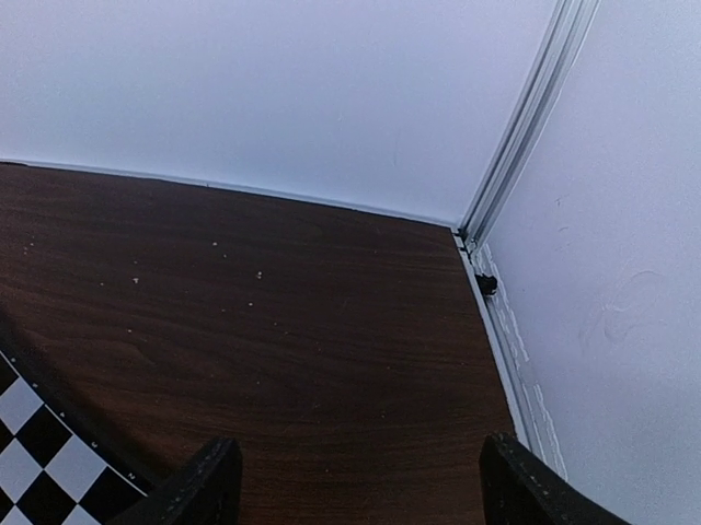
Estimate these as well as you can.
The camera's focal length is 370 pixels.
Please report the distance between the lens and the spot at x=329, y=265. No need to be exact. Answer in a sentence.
It's about 36 cm away.
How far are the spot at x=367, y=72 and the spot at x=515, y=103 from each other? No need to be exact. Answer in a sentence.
It comes to 18 cm.
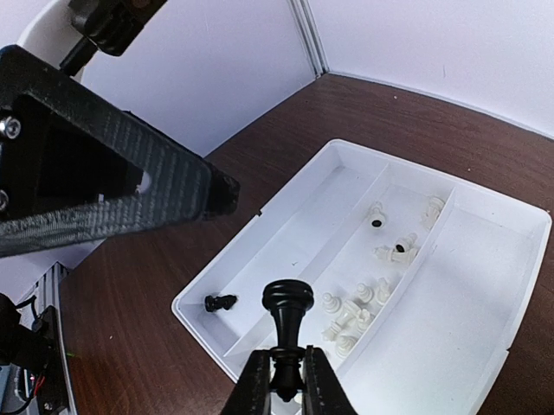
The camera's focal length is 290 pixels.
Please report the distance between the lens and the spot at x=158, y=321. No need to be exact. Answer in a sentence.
It's about 31 cm away.
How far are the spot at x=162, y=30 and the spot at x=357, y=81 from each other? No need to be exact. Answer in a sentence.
It comes to 38 cm.
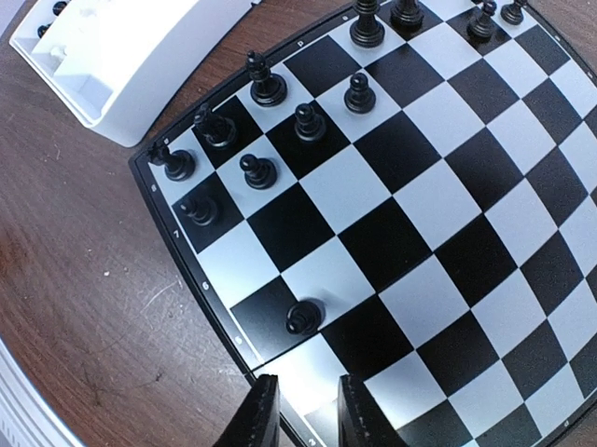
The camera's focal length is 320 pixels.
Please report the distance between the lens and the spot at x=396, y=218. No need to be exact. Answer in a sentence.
It's about 14 cm away.
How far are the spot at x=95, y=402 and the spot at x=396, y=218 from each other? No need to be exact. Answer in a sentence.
It comes to 24 cm.
